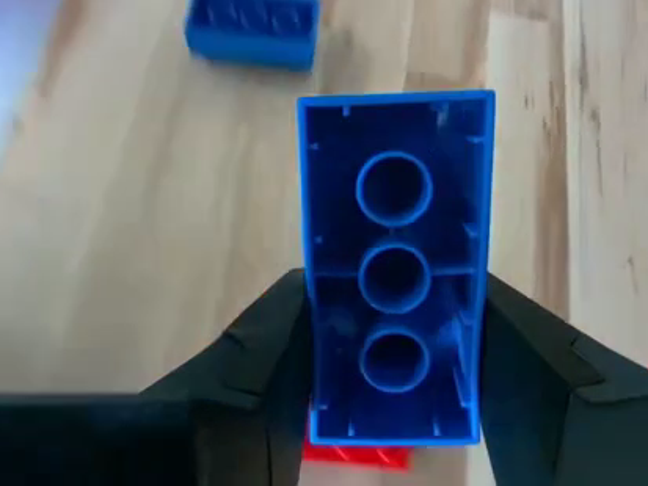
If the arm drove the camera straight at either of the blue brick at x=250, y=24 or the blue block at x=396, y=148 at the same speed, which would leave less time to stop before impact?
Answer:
the blue block
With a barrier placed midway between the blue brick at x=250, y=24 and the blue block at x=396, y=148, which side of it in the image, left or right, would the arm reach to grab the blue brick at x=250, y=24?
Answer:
left
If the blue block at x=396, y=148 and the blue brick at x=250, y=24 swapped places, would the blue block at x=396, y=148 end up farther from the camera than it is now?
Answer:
yes
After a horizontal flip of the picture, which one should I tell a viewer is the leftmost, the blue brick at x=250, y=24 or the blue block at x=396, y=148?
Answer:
the blue block
